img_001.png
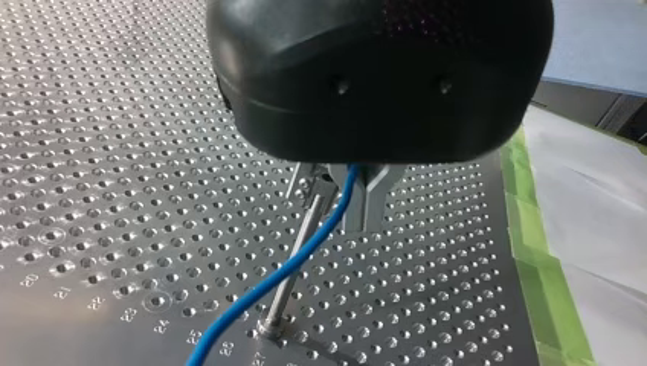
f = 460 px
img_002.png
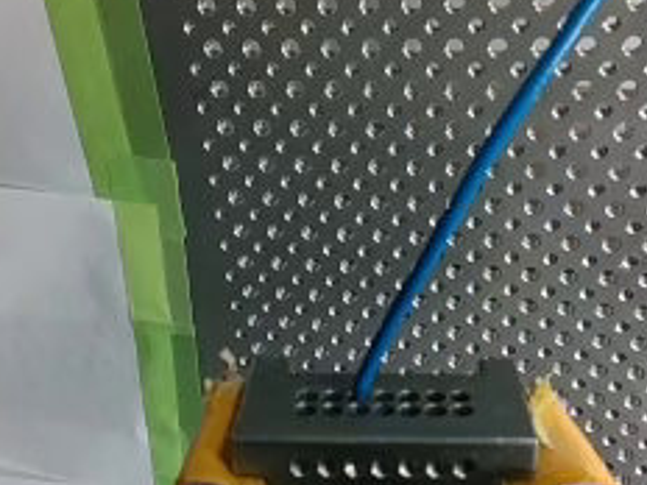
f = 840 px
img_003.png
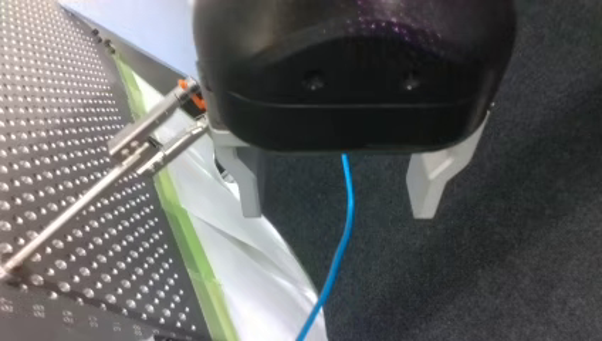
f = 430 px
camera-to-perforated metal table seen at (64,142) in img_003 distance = 0.430 metres
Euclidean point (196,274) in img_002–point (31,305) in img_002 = 0.124 metres
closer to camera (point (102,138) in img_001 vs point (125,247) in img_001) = point (125,247) in img_001
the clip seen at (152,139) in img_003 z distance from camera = 0.255 metres
